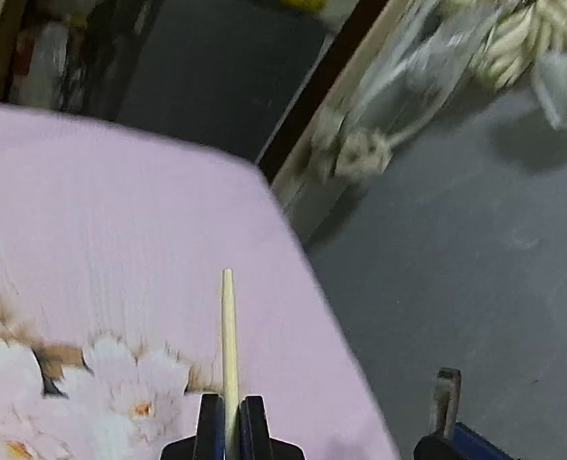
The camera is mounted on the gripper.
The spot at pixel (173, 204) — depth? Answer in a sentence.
It's roughly 35.7cm from the lens.

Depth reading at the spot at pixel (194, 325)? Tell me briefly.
Roughly 26.7cm from the viewpoint.

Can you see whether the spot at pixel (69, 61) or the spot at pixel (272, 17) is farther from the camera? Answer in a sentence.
It would be the spot at pixel (69, 61).

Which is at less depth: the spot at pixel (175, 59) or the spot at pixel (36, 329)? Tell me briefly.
Closer: the spot at pixel (36, 329)

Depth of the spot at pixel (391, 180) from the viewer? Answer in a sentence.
The spot at pixel (391, 180) sits about 89.4cm away.

